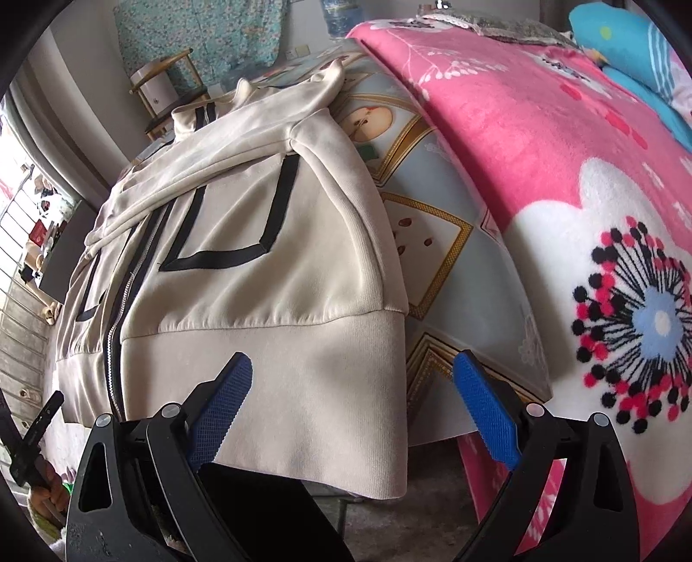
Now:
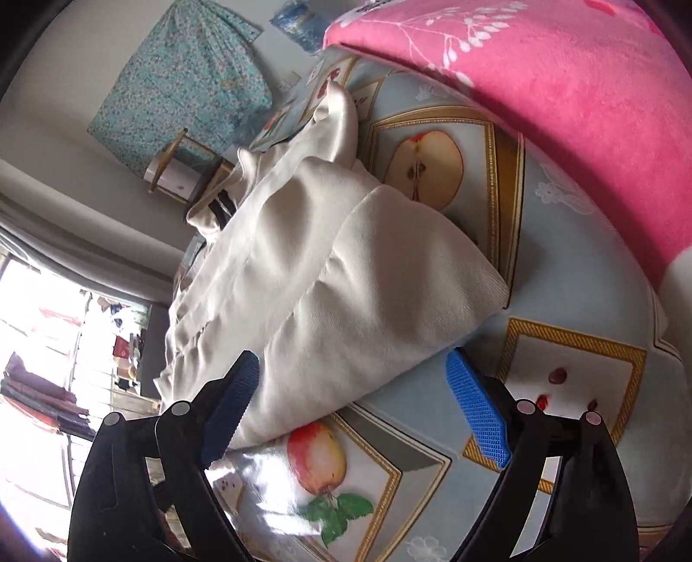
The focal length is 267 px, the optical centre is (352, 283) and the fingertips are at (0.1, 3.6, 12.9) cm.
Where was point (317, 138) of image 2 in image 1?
[307, 90]
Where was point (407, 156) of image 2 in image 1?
[360, 114]
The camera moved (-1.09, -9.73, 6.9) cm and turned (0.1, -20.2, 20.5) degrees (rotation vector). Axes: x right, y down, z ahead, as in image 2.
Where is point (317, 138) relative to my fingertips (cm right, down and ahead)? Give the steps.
In image 1: (307, 90)
Lens distortion: too large to triangulate
Estimated depth ≈ 25.3 cm
Right of the camera ≈ -3.7 cm
Down from the camera ≈ -15.5 cm
From the fingertips = (right, down, depth) - fingertips = (-3.7, -15.5, 25.3) - (0.1, 3.6, 12.9) = (-3.8, -19.1, 12.4) cm
Between the fingers? no
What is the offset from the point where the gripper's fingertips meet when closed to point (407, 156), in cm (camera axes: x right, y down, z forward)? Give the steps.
In image 1: (360, 114)
Lens distortion: too large to triangulate
Estimated depth ≈ 17.3 cm
Right of the camera ≈ 3.9 cm
Down from the camera ≈ -9.1 cm
From the fingertips = (right, down, depth) - fingertips = (3.9, -9.1, 17.3) - (0.1, 3.6, 12.9) = (3.8, -12.7, 4.4) cm
Between the fingers? no
